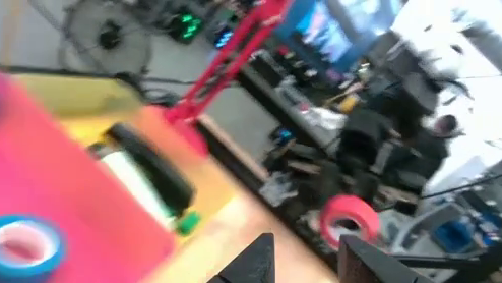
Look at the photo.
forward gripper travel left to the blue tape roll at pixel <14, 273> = 116 millimeters
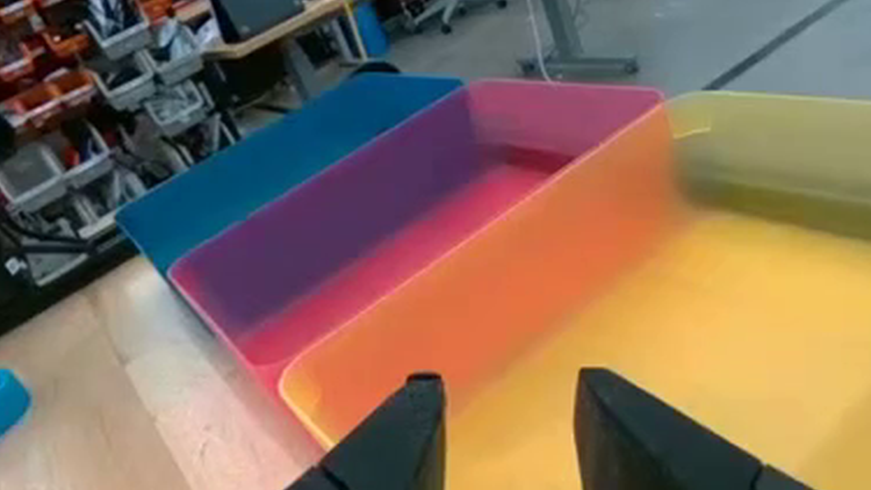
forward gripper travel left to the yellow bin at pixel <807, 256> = 225 millimeters
